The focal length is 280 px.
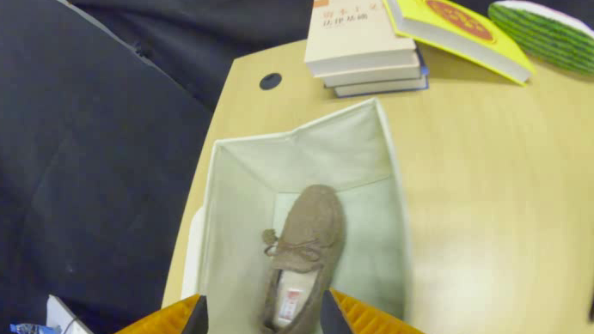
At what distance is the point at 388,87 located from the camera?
1.473ft

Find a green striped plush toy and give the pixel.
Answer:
(547, 39)

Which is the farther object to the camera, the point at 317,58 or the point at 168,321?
the point at 317,58

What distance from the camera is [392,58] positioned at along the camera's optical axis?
0.37m

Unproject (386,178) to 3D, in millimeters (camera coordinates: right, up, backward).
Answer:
(126, -16, -383)

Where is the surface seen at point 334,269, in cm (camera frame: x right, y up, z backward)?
(5.4, -15.5, -35.4)

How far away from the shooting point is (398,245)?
0.33 metres

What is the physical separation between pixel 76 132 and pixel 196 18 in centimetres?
52.0

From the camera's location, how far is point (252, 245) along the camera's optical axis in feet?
1.14

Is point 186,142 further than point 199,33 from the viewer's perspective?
Yes

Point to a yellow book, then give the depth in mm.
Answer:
[456, 30], 320 mm

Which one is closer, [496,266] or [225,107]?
[496,266]

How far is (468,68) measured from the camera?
1.364ft

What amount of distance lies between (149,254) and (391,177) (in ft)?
2.97

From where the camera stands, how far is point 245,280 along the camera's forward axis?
0.31 meters

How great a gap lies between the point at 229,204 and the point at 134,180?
27.16 inches

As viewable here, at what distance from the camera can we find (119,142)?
0.77 metres

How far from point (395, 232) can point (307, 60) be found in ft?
1.02

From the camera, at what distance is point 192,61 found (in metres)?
0.81

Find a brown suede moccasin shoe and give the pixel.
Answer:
[302, 258]

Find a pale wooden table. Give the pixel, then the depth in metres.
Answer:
(501, 214), 0.292 metres
